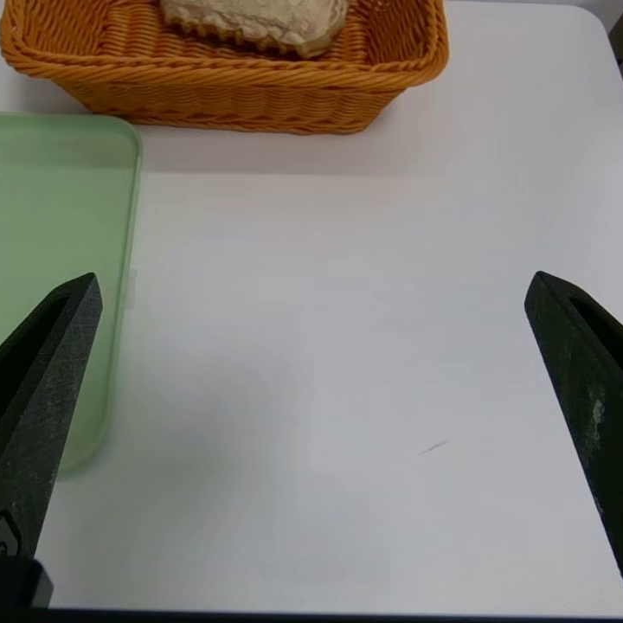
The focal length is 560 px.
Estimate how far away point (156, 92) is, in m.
0.392
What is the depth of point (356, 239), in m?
0.405
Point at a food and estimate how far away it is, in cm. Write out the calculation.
Position in the image: (276, 28)
Endpoints: (183, 28), (339, 28)
Size in pixels = 339 − 183 = 156 px
True size ≈ 12.5 cm
Depth = focal length × true size / size in pixels = 560 × 12.5 / 156 = 44.9 cm
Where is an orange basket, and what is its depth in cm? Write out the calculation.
Position in the image: (149, 74)
Endpoints: (12, 67), (443, 67)
Size in pixels = 443 − 12 = 431 px
True size ≈ 27.5 cm
Depth = focal length × true size / size in pixels = 560 × 27.5 / 431 = 35.7 cm
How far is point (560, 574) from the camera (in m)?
0.314
